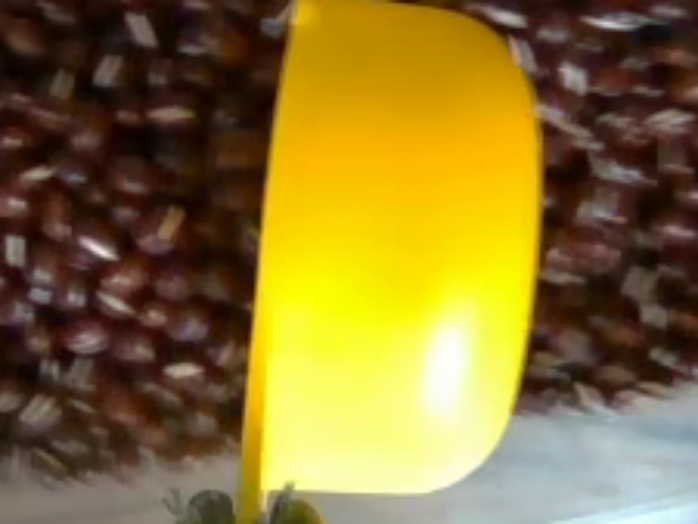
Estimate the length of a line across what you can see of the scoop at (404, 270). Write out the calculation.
Physical size: about 3.0 cm
Opposite edges: (262, 257), (531, 282)
Apparent size = sqrt((531 - 262)^2 + (282 - 257)^2) = 270 px
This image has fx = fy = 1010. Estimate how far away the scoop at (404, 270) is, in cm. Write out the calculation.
Depth = focal length * physical size / apparent size = 1010 * 3.0 / 270 = 11.2 cm
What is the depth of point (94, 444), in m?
0.154
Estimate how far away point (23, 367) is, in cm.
15.1
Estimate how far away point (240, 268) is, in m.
0.145
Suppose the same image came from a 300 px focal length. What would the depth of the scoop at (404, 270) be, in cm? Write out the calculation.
Depth = focal length * physical size / apparent size = 300 * 3.0 / 270 = 3.3 cm
